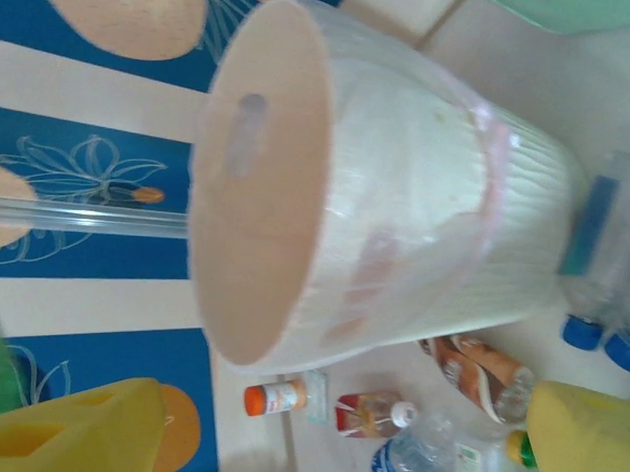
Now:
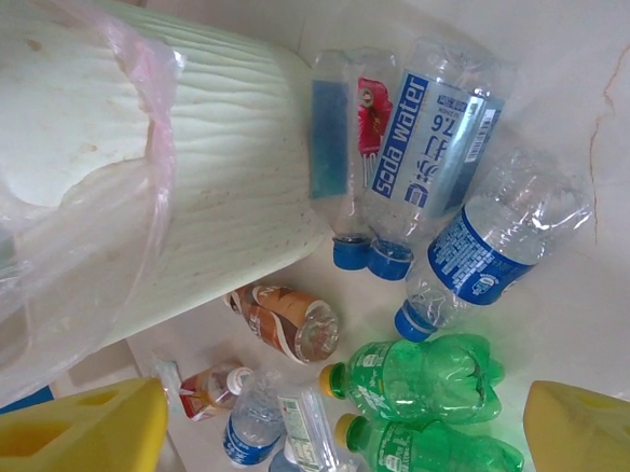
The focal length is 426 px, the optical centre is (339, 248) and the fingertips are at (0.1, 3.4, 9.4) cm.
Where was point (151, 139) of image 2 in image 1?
[488, 200]
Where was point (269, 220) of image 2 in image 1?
[523, 283]
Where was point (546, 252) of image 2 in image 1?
out of view
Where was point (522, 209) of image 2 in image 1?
out of view
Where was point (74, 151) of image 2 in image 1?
[446, 198]
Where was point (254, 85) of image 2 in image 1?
[547, 169]
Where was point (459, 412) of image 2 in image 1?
out of view
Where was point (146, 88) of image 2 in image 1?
[494, 160]
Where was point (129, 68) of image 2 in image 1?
[486, 142]
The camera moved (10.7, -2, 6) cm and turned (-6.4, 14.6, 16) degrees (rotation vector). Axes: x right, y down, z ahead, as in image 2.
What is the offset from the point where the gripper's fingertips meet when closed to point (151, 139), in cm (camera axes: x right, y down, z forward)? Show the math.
In image 1: (488, 200)
Lens distortion: small
With the camera's turn undone = (488, 200) rotated by (6.4, -14.6, -16) degrees = (352, 131)
Disparity in x = 352 − 151 = 201 px
Pixels from centre = 352 − 339 = 13 px
Depth = (focal length × move right − pixels from centre × move ahead) / disparity = (426 × 10.7 − 13 × 6) / 201 = (4558.2 − 78) / 201 = 4480.2 / 201 = 22.3 cm
Right of the camera ≈ -10.0 cm
Down from the camera ≈ -5.8 cm
Offset = (right, down, depth) − fingertips = (-10.0, -5.8, 22.3) − (0.1, 3.4, 9.4) = (-10.1, -9.2, 12.9) cm
Between the fingers? no
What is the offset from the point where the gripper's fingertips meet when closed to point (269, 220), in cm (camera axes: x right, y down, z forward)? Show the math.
In image 1: (523, 283)
Lens distortion: small
With the camera's turn undone = (523, 283) rotated by (6.4, -14.6, -16) degrees = (402, 201)
Disparity in x = 402 − 269 = 133 px
Pixels from centre = 402 − 339 = 63 px
Depth = (focal length × move right − pixels from centre × move ahead) / disparity = (426 × 10.7 − 63 × 6) / 133 = (4558.2 − 378) / 133 = 4180.2 / 133 = 31.4 cm
Right of the camera = (x − centre x) × depth / focal length = (269 − 339) × 31.4 / 426 = -5.2 cm
Down from the camera = (y − centre y) × depth / focal length = (220 − 248) × 31.4 / 426 = -2.1 cm
Offset = (right, down, depth) − fingertips = (-5.2, -2.1, 31.4) − (0.1, 3.4, 9.4) = (-5.3, -5.5, 22.0) cm
Between the fingers? no
